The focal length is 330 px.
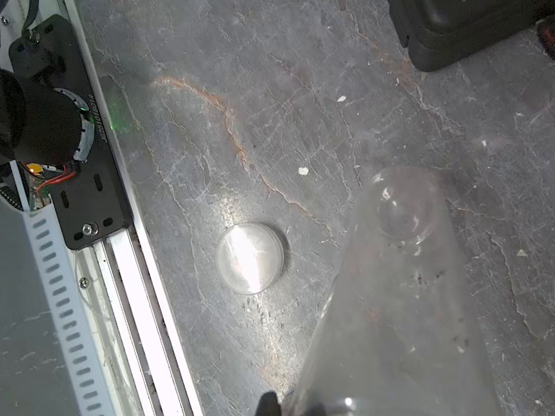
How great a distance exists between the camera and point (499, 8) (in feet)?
0.613

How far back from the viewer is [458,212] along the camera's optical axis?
0.234 meters

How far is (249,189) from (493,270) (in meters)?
0.194

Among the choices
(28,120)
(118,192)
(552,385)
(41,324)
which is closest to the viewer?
(552,385)

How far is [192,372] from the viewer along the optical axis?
28.9 centimetres

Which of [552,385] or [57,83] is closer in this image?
[552,385]

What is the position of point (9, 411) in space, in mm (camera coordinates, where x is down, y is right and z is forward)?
(197, -277, 341)

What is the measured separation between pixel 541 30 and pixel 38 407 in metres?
0.518

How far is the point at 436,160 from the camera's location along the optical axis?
0.240 m

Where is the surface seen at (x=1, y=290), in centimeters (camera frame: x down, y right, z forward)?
(8.1, -28.3, 34.8)

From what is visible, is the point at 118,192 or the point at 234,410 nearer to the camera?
the point at 234,410

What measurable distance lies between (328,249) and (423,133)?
108mm

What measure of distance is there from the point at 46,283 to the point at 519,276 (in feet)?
1.367

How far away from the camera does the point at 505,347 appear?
222 millimetres

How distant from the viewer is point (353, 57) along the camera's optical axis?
26.0cm

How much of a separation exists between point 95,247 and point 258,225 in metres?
0.170

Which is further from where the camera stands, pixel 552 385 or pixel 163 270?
pixel 163 270

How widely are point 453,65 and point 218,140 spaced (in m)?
0.190

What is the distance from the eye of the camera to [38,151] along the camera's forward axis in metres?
0.278

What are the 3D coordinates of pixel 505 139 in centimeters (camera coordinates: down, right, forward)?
(-4.4, 16.1, 22.8)

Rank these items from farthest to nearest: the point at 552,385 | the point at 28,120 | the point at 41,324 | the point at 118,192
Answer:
1. the point at 41,324
2. the point at 118,192
3. the point at 28,120
4. the point at 552,385

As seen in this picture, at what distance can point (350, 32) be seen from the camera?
26.2 cm

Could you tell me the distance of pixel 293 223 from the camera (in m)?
0.269
